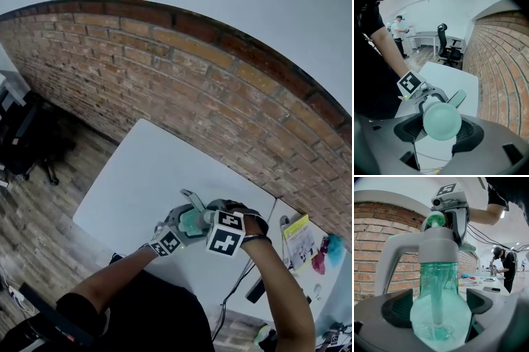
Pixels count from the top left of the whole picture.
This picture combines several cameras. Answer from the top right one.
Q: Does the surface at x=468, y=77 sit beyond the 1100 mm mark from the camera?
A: no
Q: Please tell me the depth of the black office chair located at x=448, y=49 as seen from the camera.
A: 127.4 cm
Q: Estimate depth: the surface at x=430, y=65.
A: 52.4 cm
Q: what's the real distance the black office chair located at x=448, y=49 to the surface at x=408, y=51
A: 224.4 cm
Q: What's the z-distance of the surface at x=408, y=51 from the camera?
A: 207.5 cm
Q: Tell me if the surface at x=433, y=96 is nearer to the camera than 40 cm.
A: yes
